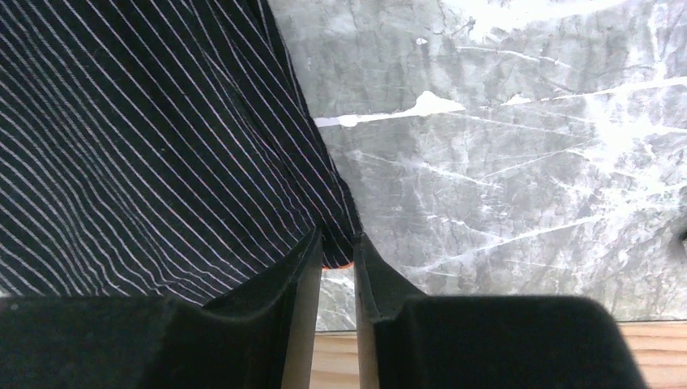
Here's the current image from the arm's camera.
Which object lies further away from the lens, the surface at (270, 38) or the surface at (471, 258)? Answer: the surface at (471, 258)
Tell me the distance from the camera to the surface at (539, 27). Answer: 13.7 centimeters
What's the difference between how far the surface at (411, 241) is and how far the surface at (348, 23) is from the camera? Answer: 5.5 centimeters
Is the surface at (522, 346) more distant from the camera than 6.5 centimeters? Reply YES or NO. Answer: NO
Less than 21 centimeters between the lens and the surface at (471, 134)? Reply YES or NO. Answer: YES
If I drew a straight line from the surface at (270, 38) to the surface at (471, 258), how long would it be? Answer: 15.1 centimeters
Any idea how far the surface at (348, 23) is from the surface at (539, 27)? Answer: 7.5 centimeters
